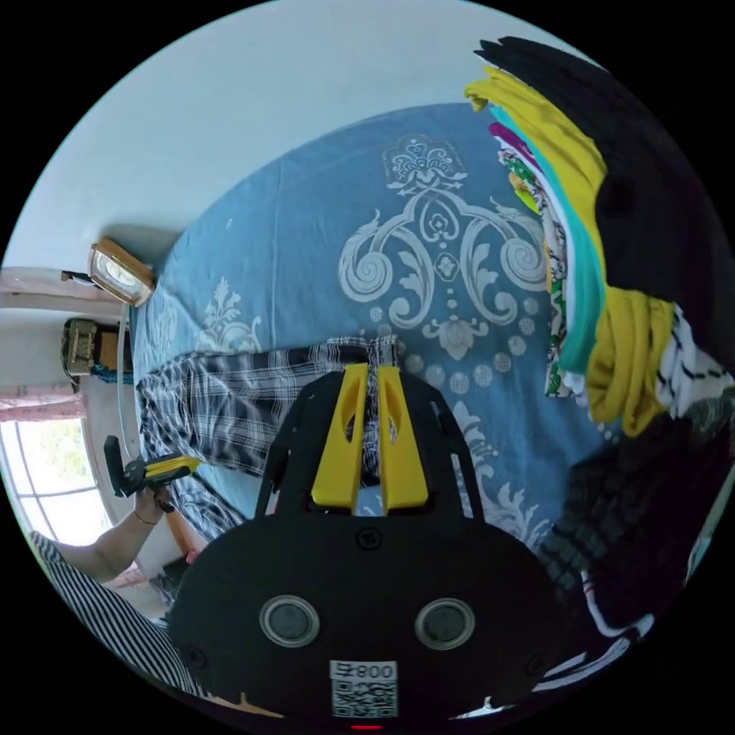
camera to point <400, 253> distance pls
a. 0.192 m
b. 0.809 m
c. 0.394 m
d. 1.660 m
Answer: a
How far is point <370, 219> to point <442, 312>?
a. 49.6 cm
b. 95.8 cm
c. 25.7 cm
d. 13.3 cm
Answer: d
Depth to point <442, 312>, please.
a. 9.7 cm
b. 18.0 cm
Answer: b
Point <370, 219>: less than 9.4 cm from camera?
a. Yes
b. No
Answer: b
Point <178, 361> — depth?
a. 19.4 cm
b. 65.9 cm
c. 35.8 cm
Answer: c
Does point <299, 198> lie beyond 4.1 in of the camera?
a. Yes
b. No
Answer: a
